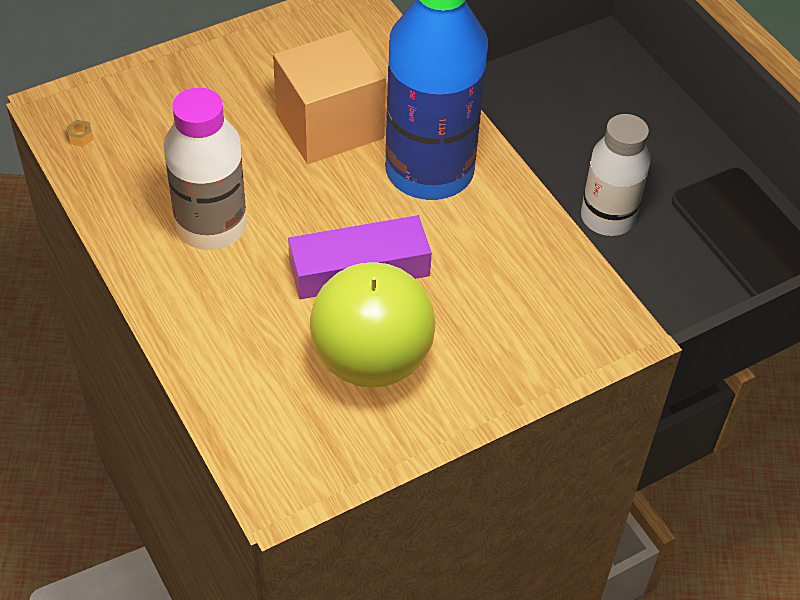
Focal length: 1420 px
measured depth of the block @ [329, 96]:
36.6 in.
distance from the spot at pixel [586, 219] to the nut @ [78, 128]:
15.2 in.
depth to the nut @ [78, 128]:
38.6 in.
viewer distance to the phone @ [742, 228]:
42.8 in.
